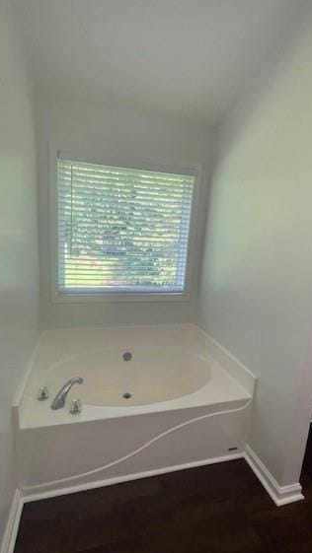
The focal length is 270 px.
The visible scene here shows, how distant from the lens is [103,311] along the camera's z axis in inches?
93.6

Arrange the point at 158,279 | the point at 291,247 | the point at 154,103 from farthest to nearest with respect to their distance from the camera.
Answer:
1. the point at 158,279
2. the point at 154,103
3. the point at 291,247

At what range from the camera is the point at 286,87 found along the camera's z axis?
1463 mm

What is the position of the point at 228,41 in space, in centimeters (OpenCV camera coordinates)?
(42, -135, 159)

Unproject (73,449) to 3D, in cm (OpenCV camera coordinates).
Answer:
(-45, 94, 144)

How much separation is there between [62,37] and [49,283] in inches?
62.2

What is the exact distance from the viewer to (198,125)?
227 centimetres

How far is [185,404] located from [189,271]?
125cm

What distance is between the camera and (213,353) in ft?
7.15

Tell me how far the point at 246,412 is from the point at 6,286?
1.58 m

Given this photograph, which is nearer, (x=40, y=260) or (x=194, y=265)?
(x=40, y=260)

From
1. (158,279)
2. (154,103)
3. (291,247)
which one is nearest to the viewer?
(291,247)

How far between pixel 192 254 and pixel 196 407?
1.34 meters

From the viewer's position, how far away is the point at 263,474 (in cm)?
158

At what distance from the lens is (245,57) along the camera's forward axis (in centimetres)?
169

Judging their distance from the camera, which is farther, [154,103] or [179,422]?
[154,103]

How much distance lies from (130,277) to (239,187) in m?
1.13

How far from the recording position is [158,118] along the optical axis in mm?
2192

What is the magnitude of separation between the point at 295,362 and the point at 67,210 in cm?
186

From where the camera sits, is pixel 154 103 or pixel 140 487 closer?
pixel 140 487

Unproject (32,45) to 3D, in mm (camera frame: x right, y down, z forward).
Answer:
(-724, -1347, 1607)

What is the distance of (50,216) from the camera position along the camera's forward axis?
2094mm

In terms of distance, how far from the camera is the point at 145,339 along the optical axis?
2.42 meters
